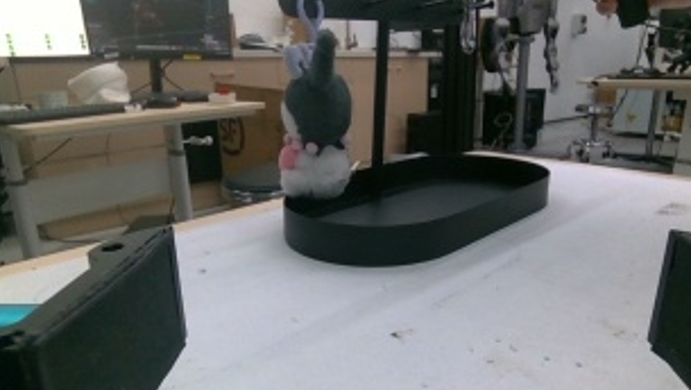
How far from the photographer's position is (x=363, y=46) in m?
3.24

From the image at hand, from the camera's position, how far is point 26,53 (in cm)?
150.5

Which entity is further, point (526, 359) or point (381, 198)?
point (381, 198)

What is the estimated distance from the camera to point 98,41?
67.88 inches

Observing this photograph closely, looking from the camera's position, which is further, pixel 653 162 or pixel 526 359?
pixel 653 162

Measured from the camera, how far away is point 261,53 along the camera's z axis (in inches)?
107.08

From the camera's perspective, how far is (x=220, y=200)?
2535 mm

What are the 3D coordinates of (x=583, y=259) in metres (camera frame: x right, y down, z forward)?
(0.167, 0.045, 0.335)

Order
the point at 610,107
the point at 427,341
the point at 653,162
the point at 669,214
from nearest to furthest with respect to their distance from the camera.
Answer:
the point at 427,341 → the point at 669,214 → the point at 653,162 → the point at 610,107

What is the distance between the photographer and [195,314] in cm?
27.6

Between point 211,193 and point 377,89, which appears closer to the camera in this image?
point 377,89

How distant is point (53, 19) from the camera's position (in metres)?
1.55

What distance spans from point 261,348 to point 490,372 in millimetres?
109

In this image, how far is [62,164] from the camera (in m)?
2.27

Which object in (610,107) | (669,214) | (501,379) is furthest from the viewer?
(610,107)

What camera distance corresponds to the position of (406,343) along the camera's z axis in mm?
239

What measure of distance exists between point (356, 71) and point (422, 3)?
2.61 metres

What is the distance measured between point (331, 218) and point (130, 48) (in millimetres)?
1642

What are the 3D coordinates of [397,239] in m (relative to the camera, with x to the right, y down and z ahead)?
(0.035, 0.030, 0.330)

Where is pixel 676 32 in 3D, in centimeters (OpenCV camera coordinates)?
(136.6, -66.9, 199.1)

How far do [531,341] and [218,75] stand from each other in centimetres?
251.0

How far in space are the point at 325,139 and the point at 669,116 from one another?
321.1cm

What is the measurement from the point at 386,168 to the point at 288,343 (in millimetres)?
303
